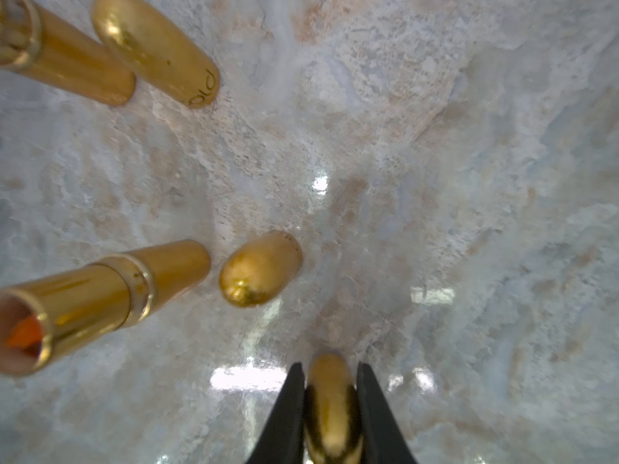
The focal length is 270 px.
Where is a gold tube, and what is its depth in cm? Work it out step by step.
Position in the image: (21, 37)
Endpoints: (28, 76), (61, 19)
Size in pixels = √((61 − 28)² + (76 − 19)²) = 66 px
True size ≈ 1.8 cm
Distance from the camera = focal length × true size ÷ size in pixels = 270 × 1.8 ÷ 66 = 7.4 cm
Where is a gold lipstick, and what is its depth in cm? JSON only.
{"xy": [139, 34], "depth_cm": 7.0}
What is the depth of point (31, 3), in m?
0.07
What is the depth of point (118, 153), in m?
0.11
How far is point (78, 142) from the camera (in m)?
0.11
